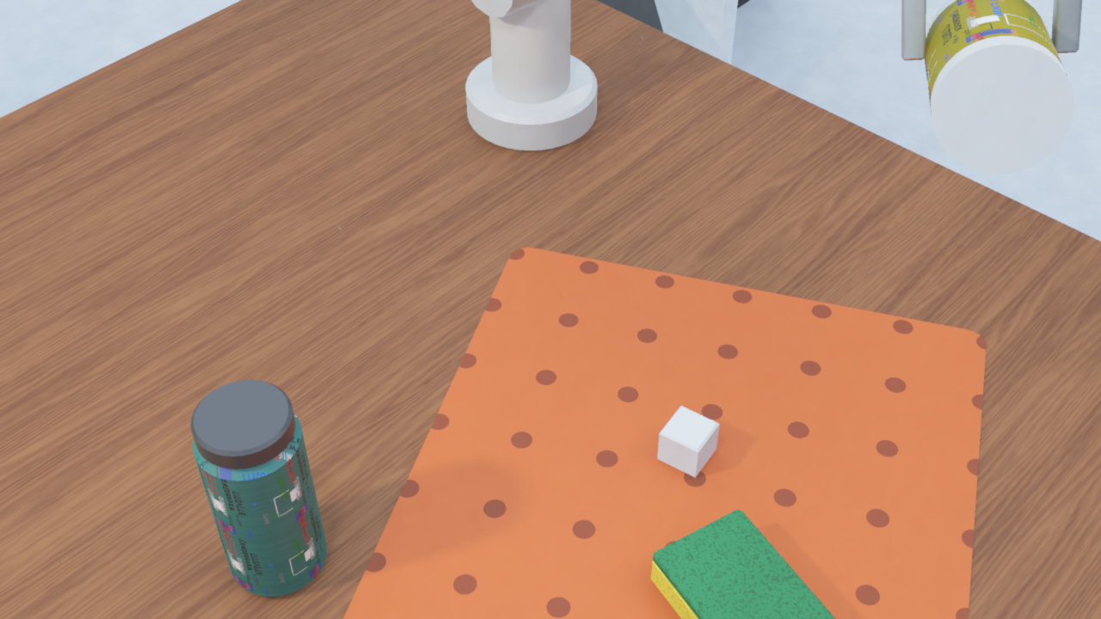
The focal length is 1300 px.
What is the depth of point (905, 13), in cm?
70.1
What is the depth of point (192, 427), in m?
0.71
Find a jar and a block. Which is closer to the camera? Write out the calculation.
Jar: at (259, 487), depth ≈ 71.2 cm
Block: at (688, 441), depth ≈ 83.8 cm
Depths: 71.2 < 83.8
Closer: jar
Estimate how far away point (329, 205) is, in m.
1.05
